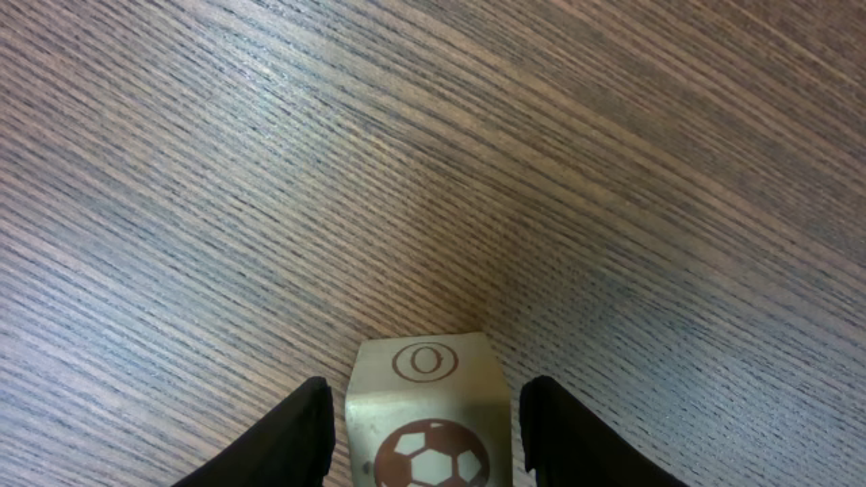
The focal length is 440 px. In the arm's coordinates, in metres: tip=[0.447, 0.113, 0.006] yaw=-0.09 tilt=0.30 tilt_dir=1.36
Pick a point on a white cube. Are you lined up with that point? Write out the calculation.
White cube: pixel (428, 398)
Where the gripper would land: (429, 400)
Error right in the image ≈ -0.001 m
Error up in the image ≈ 0.008 m
Image right, in the arm's axes = (cos(yaw), sin(yaw)) = (cos(-0.09), sin(-0.09)) = (0.996, -0.090)
Image up, in the arm's axes = (-sin(yaw), cos(yaw)) = (0.090, 0.996)
Move = error right × image right + error up × image up = -0.001 × (0.996, -0.090) + 0.008 × (0.090, 0.996) = (0.000, 0.008) m
Goal = tip + move = (0.447, 0.113) + (0.000, 0.008) = (0.447, 0.121) m
Distance to move = √(0.000² + 0.008²) = 0.008 m
Lined up (within 0.02 m)? 0.008 < 0.02, so yes
